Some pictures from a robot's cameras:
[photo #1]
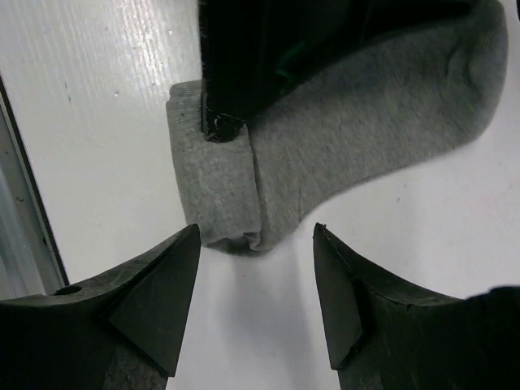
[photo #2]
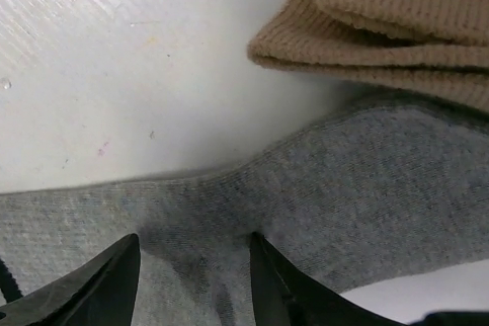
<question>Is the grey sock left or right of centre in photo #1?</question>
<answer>right</answer>
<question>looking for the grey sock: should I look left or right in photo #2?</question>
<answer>right</answer>
